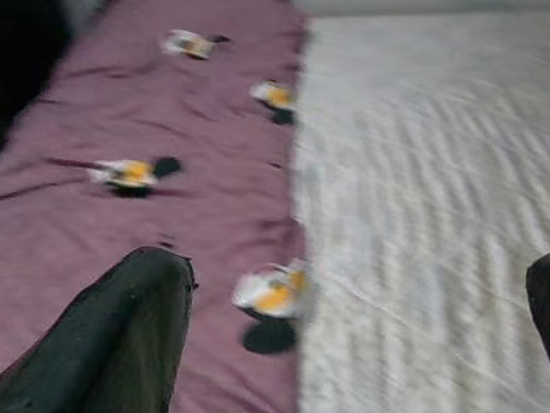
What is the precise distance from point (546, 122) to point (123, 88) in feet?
2.444

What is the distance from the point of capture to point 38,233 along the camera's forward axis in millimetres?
697

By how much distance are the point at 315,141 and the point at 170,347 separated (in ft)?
2.491

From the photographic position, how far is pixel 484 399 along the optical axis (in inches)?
17.56

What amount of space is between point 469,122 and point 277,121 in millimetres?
315

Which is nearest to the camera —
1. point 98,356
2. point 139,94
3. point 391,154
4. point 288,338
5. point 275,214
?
point 98,356

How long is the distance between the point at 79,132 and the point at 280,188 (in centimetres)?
38.3

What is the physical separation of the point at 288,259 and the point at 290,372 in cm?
15.6

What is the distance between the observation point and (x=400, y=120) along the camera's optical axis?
0.863 m

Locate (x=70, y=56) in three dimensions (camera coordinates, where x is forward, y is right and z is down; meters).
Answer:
(1.105, -0.408, -0.300)

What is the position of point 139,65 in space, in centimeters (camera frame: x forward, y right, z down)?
(105.9, -26.2, -27.4)

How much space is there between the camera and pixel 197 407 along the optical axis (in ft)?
1.419

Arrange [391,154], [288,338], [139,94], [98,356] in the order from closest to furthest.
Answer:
[98,356], [288,338], [391,154], [139,94]

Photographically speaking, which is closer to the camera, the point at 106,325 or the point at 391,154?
the point at 106,325

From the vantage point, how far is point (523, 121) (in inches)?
32.38

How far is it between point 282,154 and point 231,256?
0.236 m

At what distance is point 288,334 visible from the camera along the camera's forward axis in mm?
511

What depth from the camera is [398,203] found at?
68.5 centimetres

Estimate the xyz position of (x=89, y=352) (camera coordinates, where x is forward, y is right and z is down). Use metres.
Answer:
(0.064, -0.022, 0.018)

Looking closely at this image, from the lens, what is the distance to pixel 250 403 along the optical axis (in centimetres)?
44.4

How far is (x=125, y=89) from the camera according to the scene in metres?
0.993

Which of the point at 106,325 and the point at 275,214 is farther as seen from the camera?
the point at 275,214
